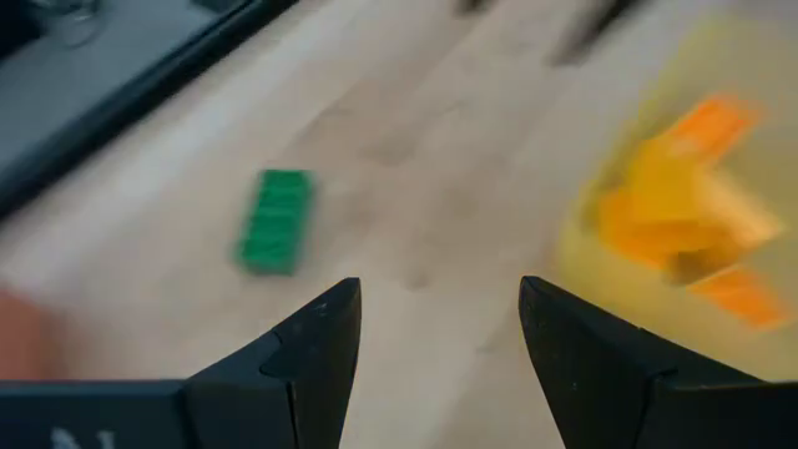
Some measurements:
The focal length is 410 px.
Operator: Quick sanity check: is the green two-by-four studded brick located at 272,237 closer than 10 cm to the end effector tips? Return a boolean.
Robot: False
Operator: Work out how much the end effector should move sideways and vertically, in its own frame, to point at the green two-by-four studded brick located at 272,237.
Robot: Left by 8.5 cm, then down by 2.9 cm
